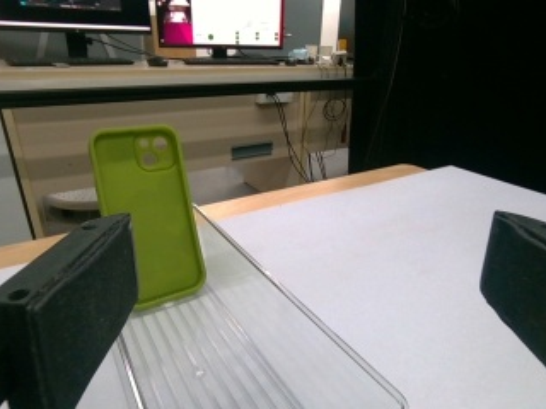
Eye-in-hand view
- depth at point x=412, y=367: 0.268 meters.
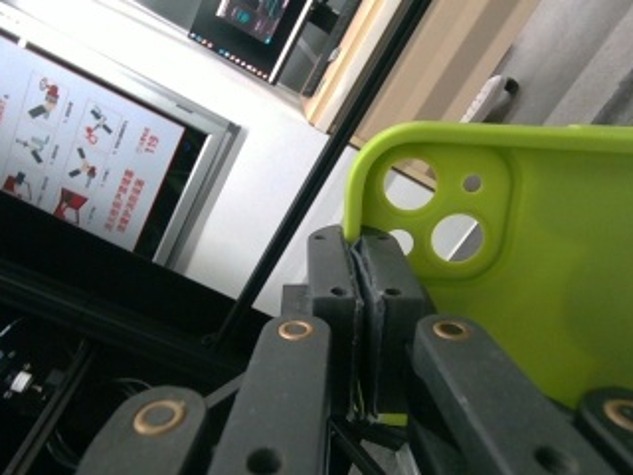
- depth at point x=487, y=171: 0.099 meters.
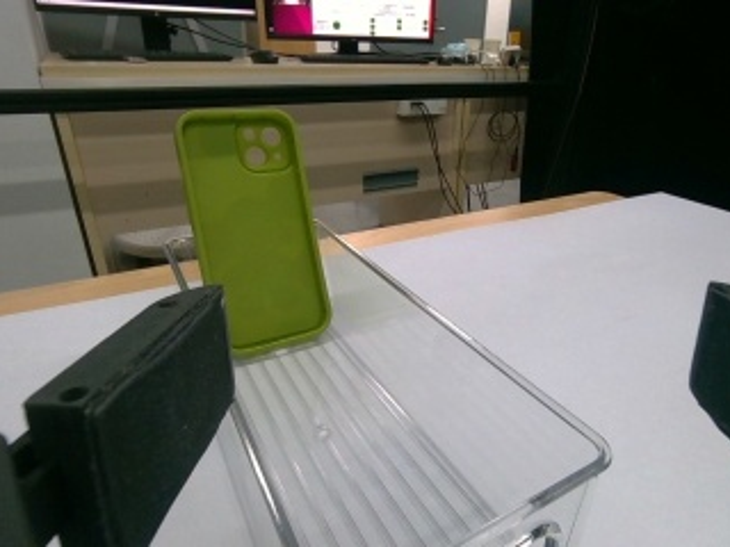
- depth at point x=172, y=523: 0.220 meters.
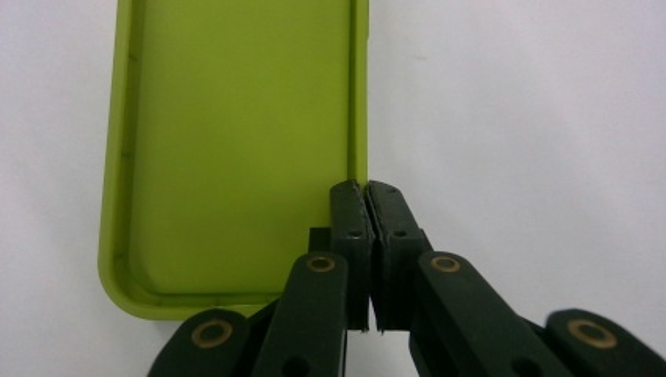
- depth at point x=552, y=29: 0.162 meters.
